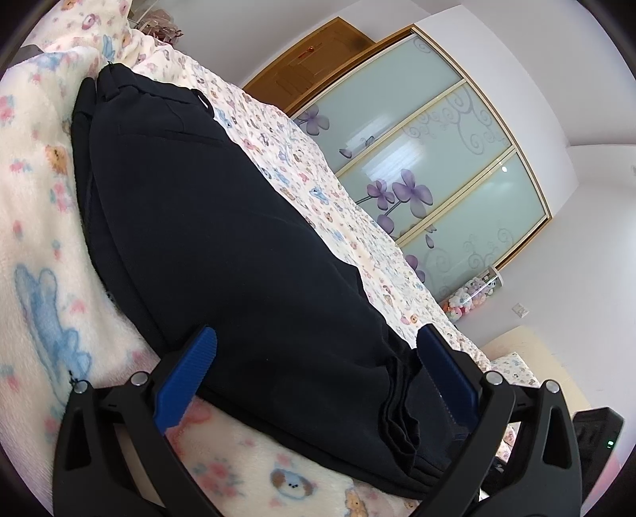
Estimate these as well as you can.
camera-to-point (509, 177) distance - 1.80 m
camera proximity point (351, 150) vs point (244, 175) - Point (244, 175)
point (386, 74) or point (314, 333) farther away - Point (386, 74)
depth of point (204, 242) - 0.12 m
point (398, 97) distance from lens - 1.80 m
